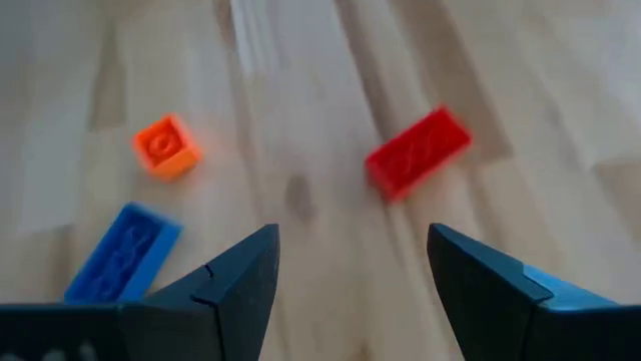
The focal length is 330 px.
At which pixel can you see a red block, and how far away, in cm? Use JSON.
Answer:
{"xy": [418, 150], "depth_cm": 20.5}

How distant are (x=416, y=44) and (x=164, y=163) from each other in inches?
8.14

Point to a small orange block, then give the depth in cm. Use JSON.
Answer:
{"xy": [164, 147], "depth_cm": 21.8}

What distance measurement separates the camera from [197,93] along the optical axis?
251 millimetres

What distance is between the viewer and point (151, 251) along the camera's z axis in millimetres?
193

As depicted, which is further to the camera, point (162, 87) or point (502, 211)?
point (162, 87)

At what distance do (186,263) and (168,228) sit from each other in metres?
0.03

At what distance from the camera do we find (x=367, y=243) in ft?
0.68

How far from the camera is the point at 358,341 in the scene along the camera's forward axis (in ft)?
0.62

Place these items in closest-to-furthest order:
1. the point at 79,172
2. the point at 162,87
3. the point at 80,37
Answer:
1. the point at 79,172
2. the point at 162,87
3. the point at 80,37

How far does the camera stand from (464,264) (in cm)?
8.1

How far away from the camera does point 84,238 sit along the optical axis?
0.707ft

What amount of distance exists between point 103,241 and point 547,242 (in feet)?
0.90

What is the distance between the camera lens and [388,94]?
24.2 centimetres

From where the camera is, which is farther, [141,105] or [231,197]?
[141,105]

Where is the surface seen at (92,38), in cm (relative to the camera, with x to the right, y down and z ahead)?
(-20.4, -12.4, 27.7)

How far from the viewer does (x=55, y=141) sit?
24.2cm

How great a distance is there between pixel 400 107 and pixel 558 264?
5.65 inches

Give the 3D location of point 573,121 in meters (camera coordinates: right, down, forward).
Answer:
(0.175, -0.043, 0.228)

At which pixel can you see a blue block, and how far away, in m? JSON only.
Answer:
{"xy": [123, 254], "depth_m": 0.191}
